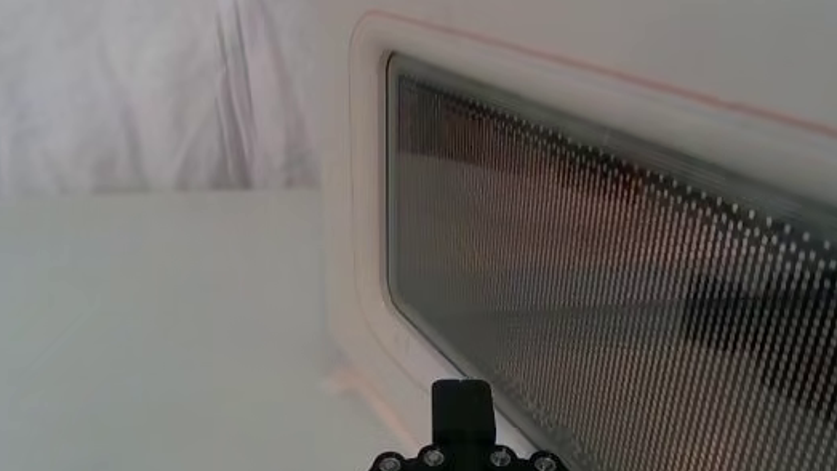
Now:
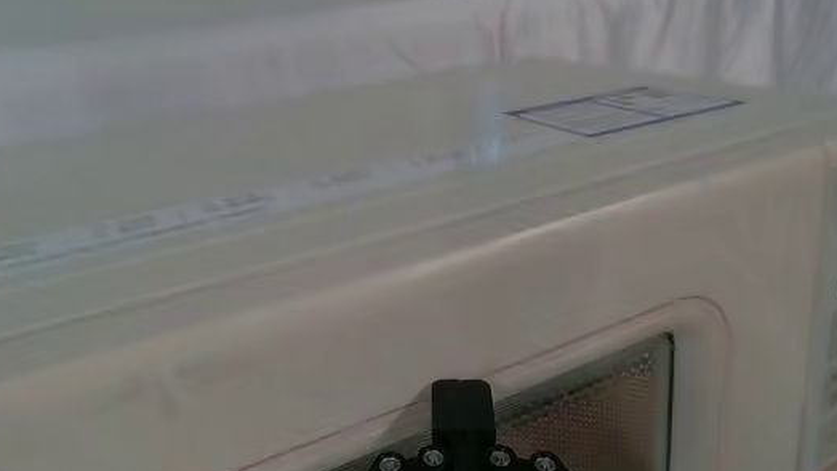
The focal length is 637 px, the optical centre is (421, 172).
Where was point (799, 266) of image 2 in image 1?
out of view
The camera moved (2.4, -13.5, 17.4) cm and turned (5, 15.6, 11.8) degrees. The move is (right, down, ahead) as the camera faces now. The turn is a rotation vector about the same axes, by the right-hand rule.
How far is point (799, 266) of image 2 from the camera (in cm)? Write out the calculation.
In image 1: out of view, so can't triangulate
Depth by eye ~ 23.7 cm
